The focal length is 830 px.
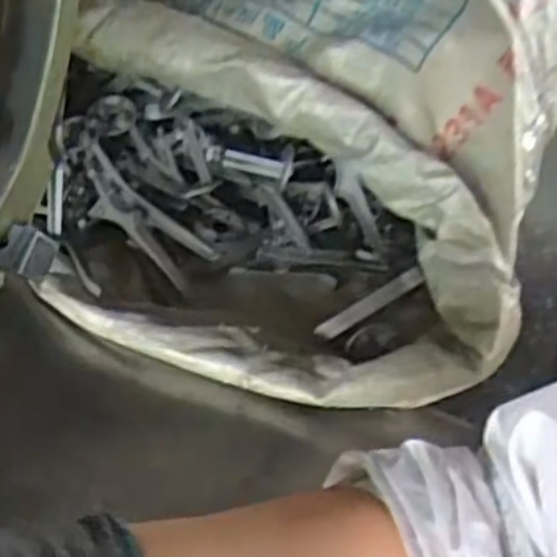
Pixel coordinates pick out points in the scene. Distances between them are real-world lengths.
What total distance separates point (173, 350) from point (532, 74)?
1.278 feet

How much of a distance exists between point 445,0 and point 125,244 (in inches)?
12.32

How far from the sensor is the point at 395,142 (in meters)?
0.57

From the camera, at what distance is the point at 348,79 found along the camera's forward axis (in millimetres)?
611

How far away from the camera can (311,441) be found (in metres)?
0.60

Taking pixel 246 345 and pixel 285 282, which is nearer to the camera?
pixel 246 345

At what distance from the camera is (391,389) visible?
0.58 meters

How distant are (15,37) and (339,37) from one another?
334 millimetres

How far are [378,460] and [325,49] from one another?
0.35 m

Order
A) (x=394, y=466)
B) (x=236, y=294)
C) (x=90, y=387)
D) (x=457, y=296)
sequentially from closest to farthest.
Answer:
(x=394, y=466) < (x=457, y=296) < (x=90, y=387) < (x=236, y=294)

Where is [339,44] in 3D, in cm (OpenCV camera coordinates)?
(4.1, -16.7, 62.1)

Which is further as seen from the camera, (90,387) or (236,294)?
(236,294)

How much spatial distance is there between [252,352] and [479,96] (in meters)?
0.24

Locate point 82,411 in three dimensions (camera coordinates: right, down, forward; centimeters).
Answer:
(-15.6, 10.6, 64.2)

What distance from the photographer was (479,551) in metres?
0.32

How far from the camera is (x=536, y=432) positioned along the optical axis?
32.5cm

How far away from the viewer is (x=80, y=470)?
1.692 feet

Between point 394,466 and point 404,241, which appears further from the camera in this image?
point 404,241

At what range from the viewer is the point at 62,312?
2.059 feet

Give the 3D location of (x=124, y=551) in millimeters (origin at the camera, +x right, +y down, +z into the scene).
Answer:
(-55, 99, 289)

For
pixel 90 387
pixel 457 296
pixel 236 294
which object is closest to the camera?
pixel 457 296

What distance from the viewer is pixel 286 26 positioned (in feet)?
2.05

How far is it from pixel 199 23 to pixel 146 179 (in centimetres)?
20.1
